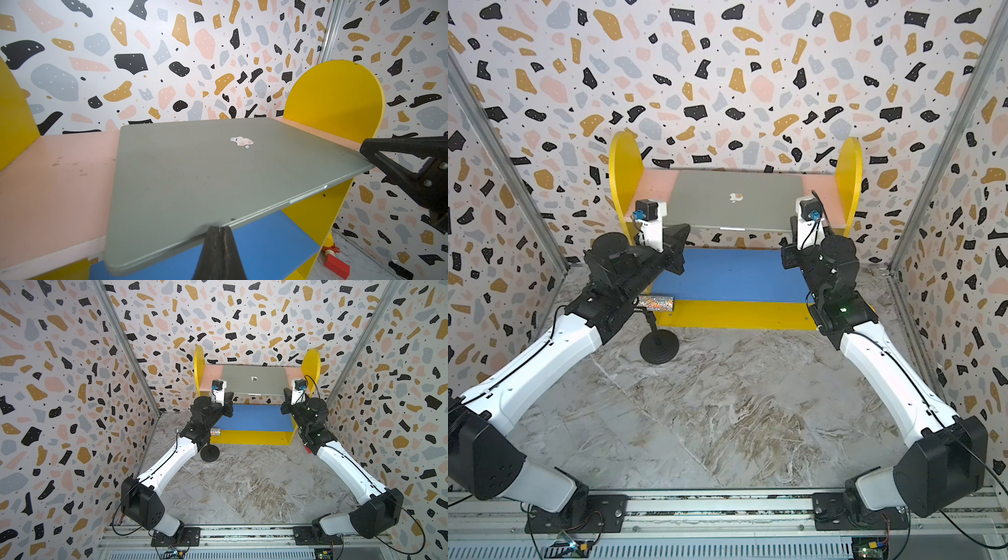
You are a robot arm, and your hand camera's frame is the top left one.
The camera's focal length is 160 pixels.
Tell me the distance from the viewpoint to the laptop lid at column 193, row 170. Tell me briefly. Roughly 146mm from the viewpoint.
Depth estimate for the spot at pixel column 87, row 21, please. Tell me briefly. Roughly 261mm from the viewpoint.
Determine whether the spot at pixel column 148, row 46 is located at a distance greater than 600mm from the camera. Nope
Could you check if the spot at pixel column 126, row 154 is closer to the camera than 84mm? Nope
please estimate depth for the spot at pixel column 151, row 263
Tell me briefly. 80mm from the camera.
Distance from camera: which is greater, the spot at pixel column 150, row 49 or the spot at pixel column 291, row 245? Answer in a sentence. It would be the spot at pixel column 291, row 245.
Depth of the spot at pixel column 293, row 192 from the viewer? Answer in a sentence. I'd estimate 129mm.
